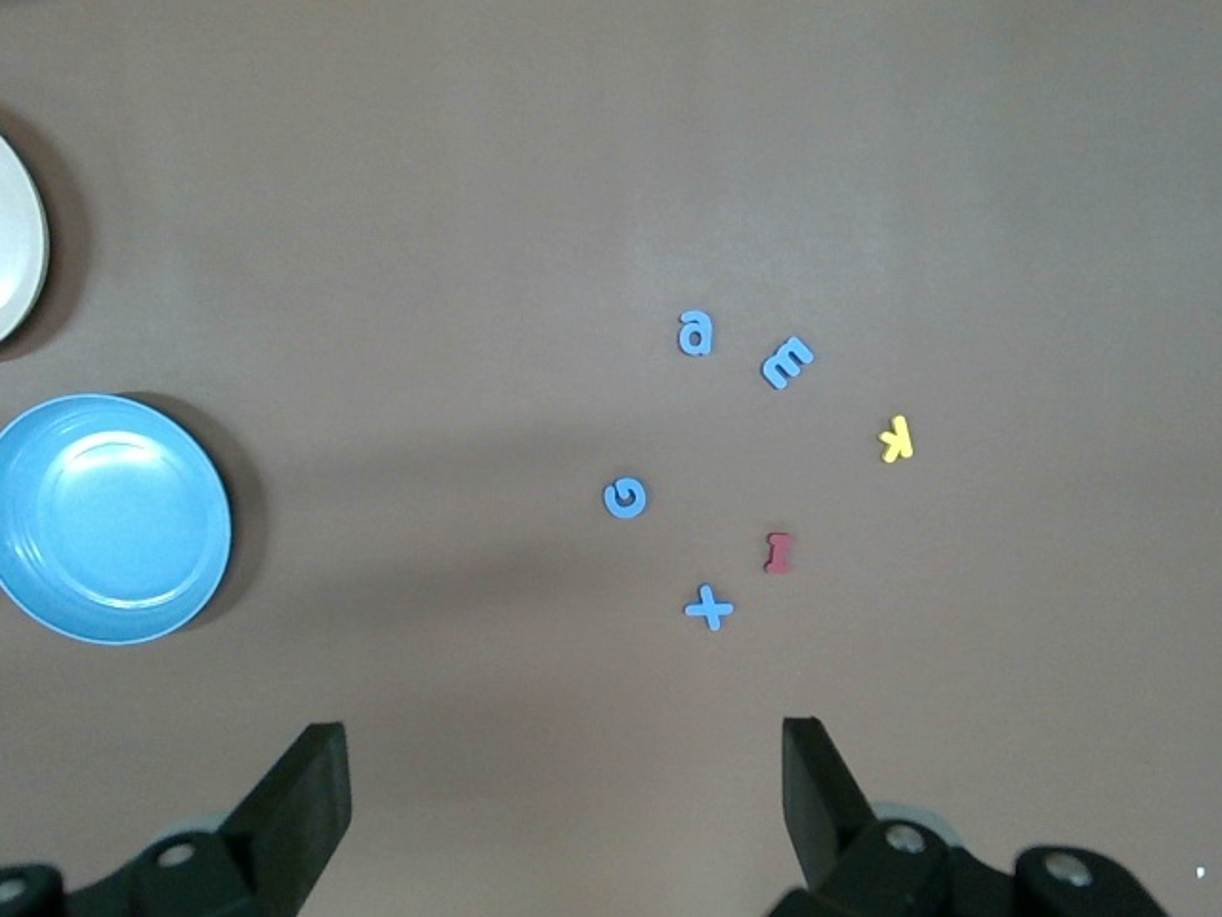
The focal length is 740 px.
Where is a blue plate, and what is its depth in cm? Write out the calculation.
Location: (117, 530)
Endpoints: (115, 396), (115, 642)
Span in pixels = 642 - 396 = 246 px
Actual span ~ 19.6 cm
Depth = focal length * actual span / span in pixels = 740 * 19.6 / 246 = 59.0 cm
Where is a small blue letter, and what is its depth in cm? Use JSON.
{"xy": [697, 325], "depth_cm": 56.0}
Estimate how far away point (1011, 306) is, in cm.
55.8
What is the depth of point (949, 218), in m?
0.550
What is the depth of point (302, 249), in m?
0.560
